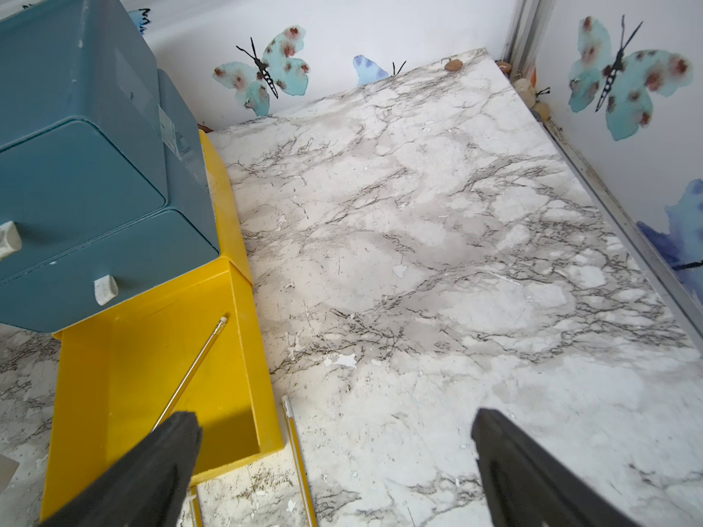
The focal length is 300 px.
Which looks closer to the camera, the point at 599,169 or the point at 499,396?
the point at 499,396

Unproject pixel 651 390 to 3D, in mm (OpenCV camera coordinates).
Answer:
(238, 95, 258)

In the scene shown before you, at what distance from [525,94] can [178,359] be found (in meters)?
0.554

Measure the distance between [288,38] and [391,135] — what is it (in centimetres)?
19.8

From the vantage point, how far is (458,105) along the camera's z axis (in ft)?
1.405

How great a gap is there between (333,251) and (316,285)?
45 millimetres

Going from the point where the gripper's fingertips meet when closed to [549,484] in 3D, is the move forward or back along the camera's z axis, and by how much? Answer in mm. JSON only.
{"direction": "back", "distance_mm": 26}

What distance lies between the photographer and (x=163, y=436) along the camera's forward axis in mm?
77

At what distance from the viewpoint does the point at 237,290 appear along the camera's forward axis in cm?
28.3

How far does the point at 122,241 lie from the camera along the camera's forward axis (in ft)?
0.707

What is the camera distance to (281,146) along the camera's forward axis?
1.458 feet

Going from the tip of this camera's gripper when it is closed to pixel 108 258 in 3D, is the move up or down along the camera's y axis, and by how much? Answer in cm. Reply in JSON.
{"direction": "up", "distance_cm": 5.4}

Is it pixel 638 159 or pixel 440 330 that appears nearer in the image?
pixel 440 330

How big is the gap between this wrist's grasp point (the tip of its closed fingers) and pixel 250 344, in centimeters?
19.4

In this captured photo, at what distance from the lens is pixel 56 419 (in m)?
0.242

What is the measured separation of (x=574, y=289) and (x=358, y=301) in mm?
204

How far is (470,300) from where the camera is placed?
30.7cm

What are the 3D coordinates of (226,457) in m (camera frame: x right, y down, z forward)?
(-0.118, 0.168, 0.267)

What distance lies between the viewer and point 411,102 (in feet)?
1.456

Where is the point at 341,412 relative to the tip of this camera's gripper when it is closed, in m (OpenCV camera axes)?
(-0.003, 0.079, 0.181)

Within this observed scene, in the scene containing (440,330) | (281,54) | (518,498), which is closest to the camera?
(518,498)

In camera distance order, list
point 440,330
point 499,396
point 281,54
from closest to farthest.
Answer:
point 499,396, point 440,330, point 281,54

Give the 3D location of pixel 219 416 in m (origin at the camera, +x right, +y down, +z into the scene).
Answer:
(-0.132, 0.141, 0.282)

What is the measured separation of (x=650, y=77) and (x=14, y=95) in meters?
0.532

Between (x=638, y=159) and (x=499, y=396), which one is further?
(x=638, y=159)

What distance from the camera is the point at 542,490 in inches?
2.79

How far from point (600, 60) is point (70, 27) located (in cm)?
52.2
